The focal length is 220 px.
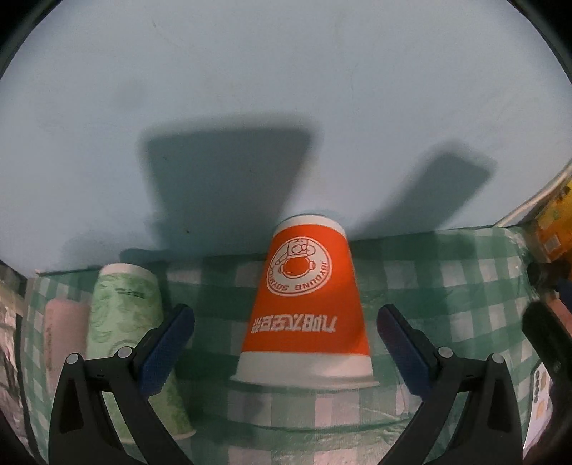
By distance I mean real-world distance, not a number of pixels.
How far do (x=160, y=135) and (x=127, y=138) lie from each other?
0.064 ft

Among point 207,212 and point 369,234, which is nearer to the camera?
point 207,212

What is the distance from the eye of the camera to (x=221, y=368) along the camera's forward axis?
15.2 centimetres

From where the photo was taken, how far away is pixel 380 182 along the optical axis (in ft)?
0.434

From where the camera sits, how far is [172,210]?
0.445ft

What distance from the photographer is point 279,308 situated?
109mm

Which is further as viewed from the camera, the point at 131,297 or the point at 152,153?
the point at 131,297

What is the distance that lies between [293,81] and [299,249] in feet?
0.307

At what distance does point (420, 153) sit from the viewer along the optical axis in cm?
10.9

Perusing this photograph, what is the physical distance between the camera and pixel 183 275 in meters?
0.191

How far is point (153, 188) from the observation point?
0.378 feet

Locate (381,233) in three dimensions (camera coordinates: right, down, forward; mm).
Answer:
(91, -7, 193)

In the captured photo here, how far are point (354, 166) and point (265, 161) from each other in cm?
5.1

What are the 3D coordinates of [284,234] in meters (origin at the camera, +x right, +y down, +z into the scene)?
(0.000, -0.004, 0.149)

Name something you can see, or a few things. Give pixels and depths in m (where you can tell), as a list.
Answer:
- green checked cloth (447, 286): 0.175 m
- orange paper cup (306, 308): 0.105 m
- pale blue wall (286, 107): 0.084 m
- pink cup (61, 333)
- green cup (125, 322): 0.113 m

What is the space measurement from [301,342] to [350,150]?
100 mm

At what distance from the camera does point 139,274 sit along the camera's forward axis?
0.146 meters

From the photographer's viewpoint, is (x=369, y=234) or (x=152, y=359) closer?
(x=152, y=359)
